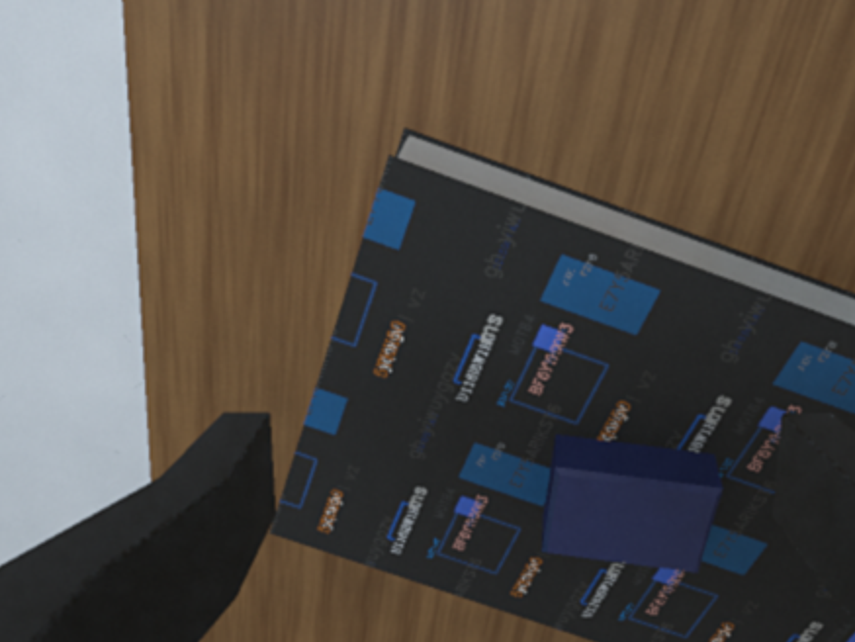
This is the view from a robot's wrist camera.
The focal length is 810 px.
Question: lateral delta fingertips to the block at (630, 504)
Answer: Should be 35 mm to the right.

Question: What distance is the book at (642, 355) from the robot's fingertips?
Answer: Looks like 82 mm.

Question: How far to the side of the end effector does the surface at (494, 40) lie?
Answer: About 4 mm to the left, I think.

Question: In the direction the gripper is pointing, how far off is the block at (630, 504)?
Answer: Roughly 67 mm.

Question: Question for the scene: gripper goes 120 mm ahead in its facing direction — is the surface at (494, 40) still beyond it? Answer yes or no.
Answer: no

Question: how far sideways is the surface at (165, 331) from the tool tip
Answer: My estimate is 111 mm to the left.

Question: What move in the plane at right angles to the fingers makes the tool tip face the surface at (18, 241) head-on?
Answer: 154 mm to the left and 23 mm up, roughly.

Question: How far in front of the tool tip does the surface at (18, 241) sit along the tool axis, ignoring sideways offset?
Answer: Around 111 mm to go.

